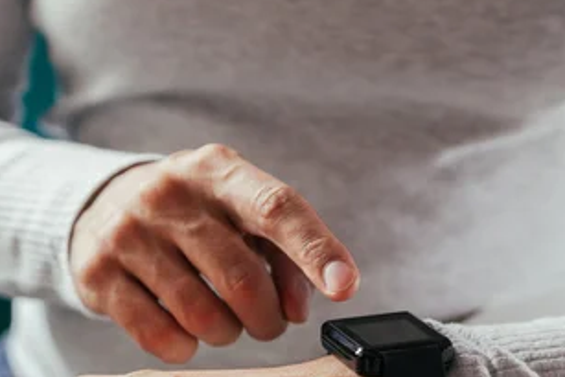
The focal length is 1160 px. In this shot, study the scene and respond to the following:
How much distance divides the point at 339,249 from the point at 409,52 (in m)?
0.34

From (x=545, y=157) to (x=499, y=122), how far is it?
0.24ft

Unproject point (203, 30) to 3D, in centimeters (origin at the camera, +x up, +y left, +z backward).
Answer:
(13, 6, -94)

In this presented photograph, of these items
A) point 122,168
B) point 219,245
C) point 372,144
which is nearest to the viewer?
point 219,245

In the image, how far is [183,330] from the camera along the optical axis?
0.70 meters

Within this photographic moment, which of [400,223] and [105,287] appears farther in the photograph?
[400,223]

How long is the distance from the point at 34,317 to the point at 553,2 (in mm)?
528

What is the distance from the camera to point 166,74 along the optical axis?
958 millimetres

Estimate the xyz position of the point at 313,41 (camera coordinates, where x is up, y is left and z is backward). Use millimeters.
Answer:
(117, -25, -928)

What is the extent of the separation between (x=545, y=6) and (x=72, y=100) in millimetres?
412

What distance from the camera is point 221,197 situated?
0.70 m

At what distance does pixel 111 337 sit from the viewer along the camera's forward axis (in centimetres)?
98

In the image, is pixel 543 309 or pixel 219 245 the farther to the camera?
pixel 543 309

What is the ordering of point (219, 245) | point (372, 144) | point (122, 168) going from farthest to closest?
point (372, 144)
point (122, 168)
point (219, 245)

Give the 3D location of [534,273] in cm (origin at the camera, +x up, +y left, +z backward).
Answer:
(-8, -23, -106)

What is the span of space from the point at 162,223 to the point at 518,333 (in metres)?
0.23

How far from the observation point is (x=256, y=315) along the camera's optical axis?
68 cm

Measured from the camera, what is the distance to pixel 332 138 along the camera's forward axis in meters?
0.95

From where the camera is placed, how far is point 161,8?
0.94m

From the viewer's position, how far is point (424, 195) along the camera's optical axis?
979mm

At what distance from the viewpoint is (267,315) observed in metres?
0.68

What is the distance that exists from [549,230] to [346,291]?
1.62 ft

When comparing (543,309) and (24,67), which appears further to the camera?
(24,67)
